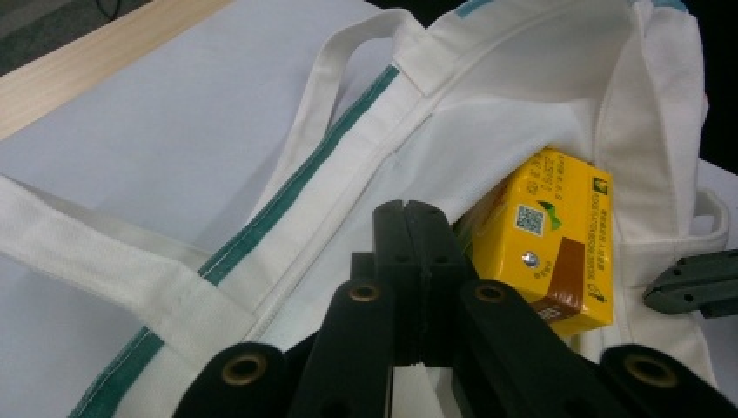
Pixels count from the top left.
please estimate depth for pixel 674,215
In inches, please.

7.1 inches from the camera.

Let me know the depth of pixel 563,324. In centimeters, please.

12.5 centimeters or so.

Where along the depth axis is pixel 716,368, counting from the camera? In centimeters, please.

About 23.6 centimeters.

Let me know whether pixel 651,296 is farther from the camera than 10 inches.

no

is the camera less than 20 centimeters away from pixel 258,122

no

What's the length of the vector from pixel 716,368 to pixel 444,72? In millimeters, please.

About 250 millimeters.

